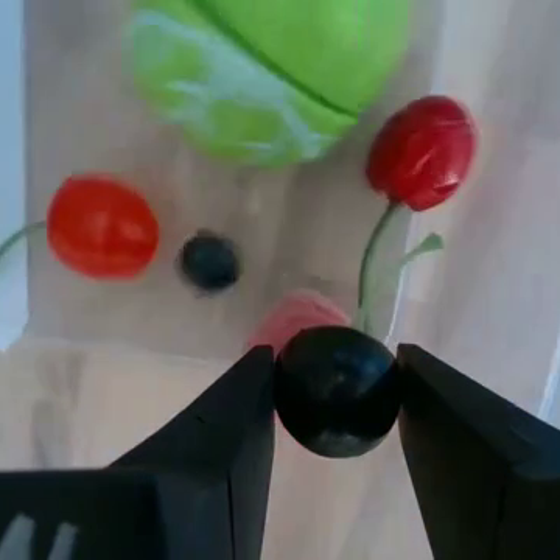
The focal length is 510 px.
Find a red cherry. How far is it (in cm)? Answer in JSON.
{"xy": [423, 148], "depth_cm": 11.4}
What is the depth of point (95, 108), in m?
0.13
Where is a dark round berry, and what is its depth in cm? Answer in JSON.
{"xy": [338, 391], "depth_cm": 9.0}
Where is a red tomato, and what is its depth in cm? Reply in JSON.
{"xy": [100, 226], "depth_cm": 12.3}
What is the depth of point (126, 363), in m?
0.14
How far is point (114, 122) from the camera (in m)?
0.13
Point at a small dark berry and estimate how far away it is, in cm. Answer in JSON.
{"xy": [209, 259], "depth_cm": 13.1}
